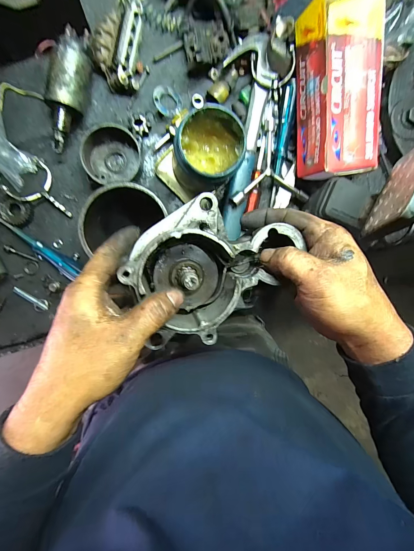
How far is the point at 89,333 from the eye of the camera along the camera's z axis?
0.20m

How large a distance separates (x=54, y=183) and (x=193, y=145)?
0.22 metres

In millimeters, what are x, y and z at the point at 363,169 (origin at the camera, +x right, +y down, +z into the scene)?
(211, -142, 380)

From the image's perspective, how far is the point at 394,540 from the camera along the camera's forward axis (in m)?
0.14

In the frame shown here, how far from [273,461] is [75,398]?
14.1 centimetres

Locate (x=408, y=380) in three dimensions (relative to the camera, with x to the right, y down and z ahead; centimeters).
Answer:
(15.7, 8.2, 22.0)

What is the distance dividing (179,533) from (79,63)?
501 millimetres

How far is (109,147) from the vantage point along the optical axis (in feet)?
1.38

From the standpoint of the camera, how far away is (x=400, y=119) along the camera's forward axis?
0.43 m

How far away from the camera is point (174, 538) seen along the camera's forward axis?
0.515ft

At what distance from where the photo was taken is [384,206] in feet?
0.99

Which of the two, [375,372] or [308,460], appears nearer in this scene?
[308,460]

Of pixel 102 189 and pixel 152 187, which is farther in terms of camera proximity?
pixel 152 187

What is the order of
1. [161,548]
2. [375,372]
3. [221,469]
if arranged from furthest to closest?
[375,372] → [221,469] → [161,548]

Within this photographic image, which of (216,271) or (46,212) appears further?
(46,212)

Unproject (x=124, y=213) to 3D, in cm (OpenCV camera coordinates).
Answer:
(-13.3, -9.9, 45.5)

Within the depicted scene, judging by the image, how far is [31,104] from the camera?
0.41 metres

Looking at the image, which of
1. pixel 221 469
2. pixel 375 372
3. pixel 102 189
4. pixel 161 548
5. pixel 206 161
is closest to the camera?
pixel 161 548

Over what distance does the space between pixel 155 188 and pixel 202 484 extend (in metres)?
0.38

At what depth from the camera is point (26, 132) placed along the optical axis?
16.28 inches

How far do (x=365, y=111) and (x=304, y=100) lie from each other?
0.266 feet

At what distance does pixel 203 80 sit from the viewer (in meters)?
0.43

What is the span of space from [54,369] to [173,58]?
0.46m
